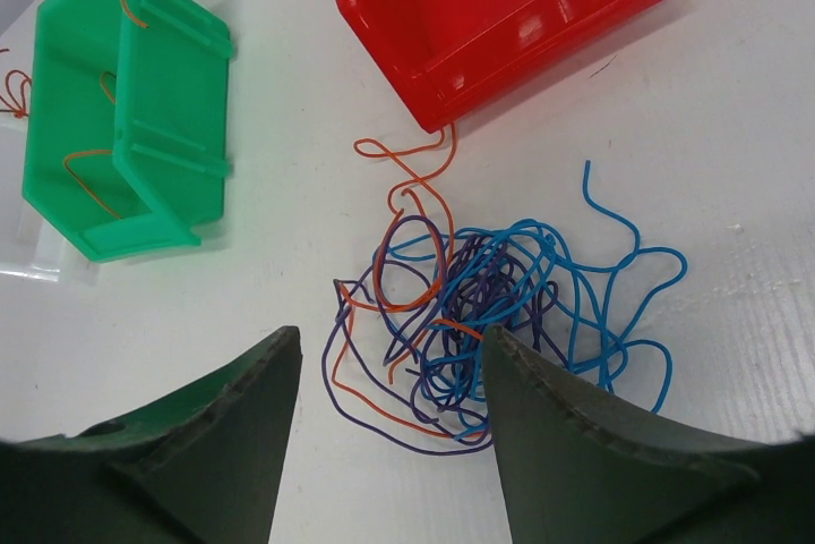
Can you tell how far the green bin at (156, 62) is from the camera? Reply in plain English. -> Depth: 29.6 centimeters.
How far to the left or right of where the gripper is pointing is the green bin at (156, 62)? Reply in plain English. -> Probably 14.5 centimeters to the left.
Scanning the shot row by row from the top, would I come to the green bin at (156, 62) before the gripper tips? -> Yes.
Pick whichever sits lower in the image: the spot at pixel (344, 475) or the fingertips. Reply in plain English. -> In the image, the spot at pixel (344, 475) appears lower than the fingertips.
